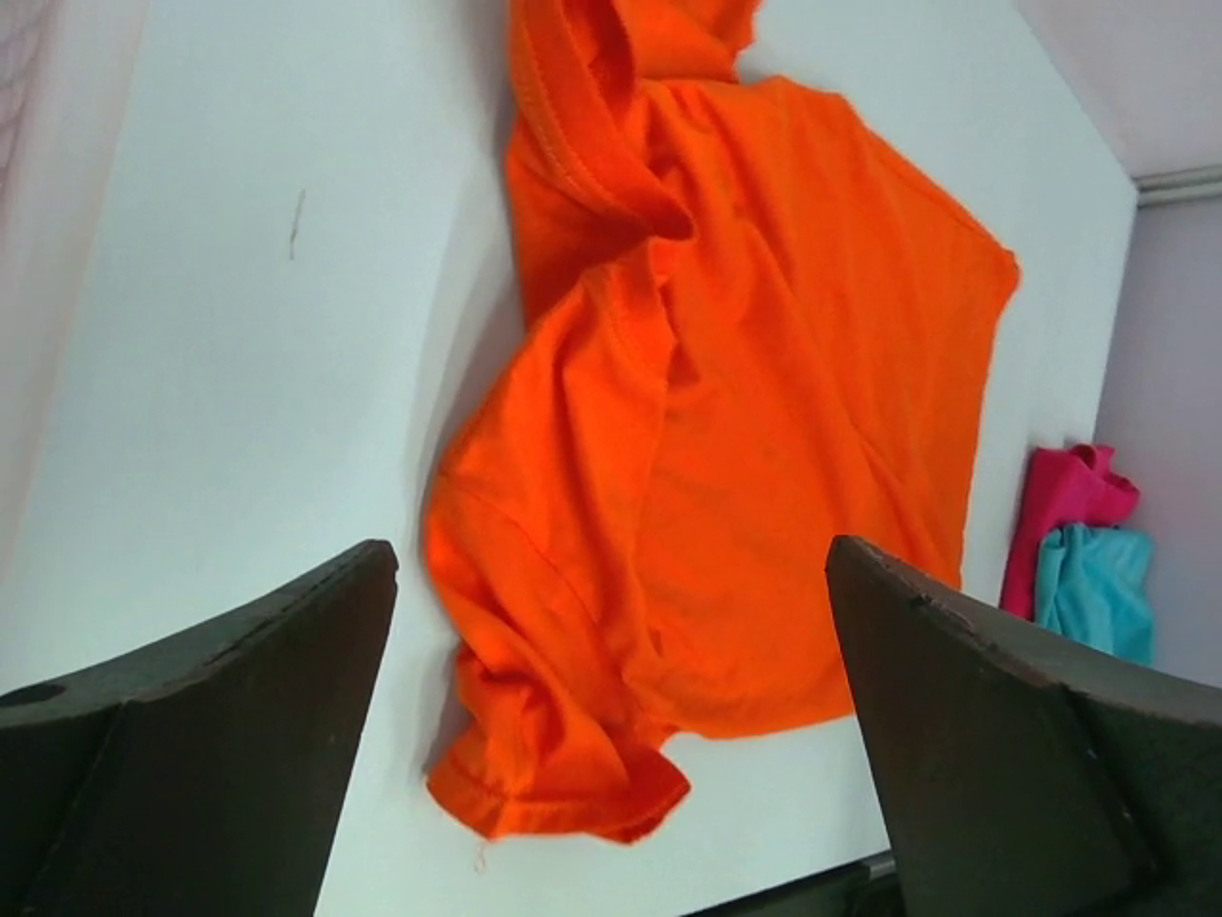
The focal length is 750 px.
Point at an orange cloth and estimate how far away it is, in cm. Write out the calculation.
Position in the image: (745, 381)
Endpoints: (651, 828), (774, 79)
Span in pixels = sqrt((774 - 651)^2 + (828 - 79)^2) = 759 px
Physical span ≈ 39.0 cm
Depth = focal length * physical span / span in pixels = 750 * 39.0 / 759 = 38.5 cm
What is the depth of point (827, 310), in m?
0.47
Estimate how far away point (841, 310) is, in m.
0.48
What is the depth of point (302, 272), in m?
0.27
